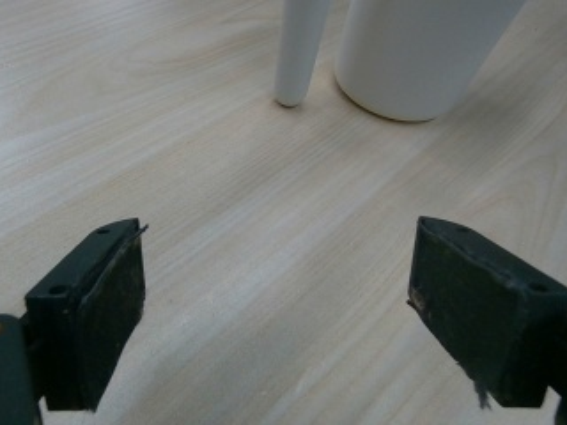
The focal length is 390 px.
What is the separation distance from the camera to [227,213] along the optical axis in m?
0.16

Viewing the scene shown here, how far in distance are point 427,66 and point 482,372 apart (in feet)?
0.49

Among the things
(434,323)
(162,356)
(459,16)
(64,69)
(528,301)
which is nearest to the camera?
(528,301)

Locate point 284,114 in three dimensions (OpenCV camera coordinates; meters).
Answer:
(0.000, -0.051, 0.202)

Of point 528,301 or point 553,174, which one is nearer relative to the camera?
point 528,301

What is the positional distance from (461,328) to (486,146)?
16.0 cm

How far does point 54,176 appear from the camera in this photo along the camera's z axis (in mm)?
154

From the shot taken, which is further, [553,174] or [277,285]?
[553,174]

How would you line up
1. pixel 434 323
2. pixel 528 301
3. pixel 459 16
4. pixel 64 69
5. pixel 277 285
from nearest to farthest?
pixel 528 301, pixel 434 323, pixel 277 285, pixel 459 16, pixel 64 69

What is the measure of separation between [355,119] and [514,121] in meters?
0.10

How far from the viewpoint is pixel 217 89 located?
8.09 inches

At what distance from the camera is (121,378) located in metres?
0.12

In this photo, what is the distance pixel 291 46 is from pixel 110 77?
0.10 metres

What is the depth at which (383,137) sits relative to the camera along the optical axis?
20.4cm

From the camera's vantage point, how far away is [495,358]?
0.238ft

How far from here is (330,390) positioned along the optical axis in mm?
125

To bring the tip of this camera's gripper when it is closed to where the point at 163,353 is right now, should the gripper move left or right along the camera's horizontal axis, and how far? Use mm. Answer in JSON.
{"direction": "left", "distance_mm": 38}

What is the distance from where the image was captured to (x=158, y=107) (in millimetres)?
190

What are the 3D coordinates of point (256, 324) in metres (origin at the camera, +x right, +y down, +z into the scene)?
(-0.010, 0.039, 0.133)

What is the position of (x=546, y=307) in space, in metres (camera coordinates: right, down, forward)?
(0.042, 0.015, 0.065)

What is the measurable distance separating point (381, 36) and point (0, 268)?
0.611ft

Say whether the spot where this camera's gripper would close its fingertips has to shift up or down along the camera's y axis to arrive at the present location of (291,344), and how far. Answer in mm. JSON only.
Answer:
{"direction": "down", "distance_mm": 37}

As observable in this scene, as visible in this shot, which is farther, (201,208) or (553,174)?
(553,174)

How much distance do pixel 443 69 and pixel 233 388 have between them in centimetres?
16.7

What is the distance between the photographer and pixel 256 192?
168 mm

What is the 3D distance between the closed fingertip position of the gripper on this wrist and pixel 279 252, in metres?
0.04

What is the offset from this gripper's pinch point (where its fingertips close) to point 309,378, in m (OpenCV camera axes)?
(0.009, 0.046, 0.012)
